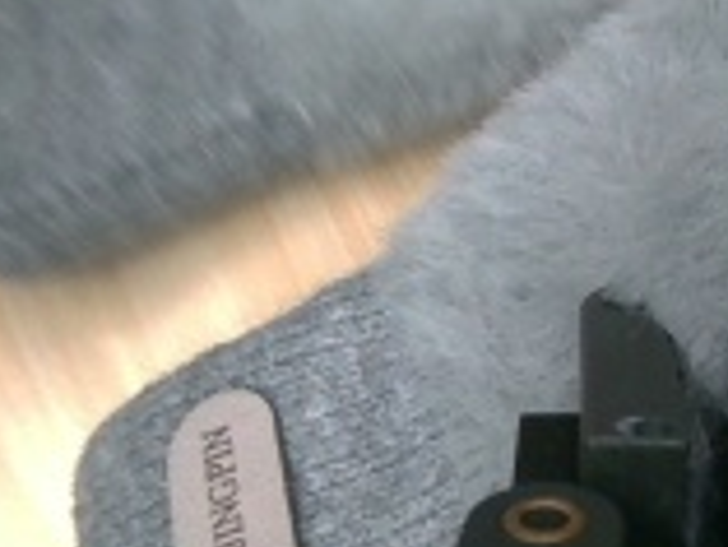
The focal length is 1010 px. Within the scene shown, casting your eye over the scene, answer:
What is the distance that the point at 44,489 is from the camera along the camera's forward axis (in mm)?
195

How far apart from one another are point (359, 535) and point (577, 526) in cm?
4.5

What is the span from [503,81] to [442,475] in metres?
0.096

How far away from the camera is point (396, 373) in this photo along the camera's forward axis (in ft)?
0.390

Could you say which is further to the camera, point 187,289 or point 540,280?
point 187,289

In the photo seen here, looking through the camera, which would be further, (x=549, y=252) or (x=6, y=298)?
(x=6, y=298)

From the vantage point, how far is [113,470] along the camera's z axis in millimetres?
133

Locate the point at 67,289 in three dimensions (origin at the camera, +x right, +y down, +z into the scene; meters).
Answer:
(-0.054, 0.003, 0.207)

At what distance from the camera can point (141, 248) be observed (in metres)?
0.206

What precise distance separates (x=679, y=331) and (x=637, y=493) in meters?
0.019

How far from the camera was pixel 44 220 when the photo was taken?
18.1 centimetres

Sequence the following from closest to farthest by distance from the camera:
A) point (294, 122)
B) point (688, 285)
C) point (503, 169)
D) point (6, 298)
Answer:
1. point (688, 285)
2. point (503, 169)
3. point (294, 122)
4. point (6, 298)

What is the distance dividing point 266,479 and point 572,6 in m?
0.105

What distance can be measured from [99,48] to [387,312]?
8.8cm

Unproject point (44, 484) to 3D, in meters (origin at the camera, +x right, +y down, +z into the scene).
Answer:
(-0.055, 0.038, 0.196)

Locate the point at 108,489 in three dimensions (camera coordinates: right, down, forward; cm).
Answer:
(-3.0, 2.6, 13.3)

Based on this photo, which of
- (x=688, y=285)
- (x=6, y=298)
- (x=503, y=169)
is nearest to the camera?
(x=688, y=285)

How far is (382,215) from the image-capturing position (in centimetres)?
19.8

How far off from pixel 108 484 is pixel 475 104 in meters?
0.092

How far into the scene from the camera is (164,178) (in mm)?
182

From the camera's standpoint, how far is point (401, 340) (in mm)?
122

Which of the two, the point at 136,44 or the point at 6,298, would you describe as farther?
the point at 6,298

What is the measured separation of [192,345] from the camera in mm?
198
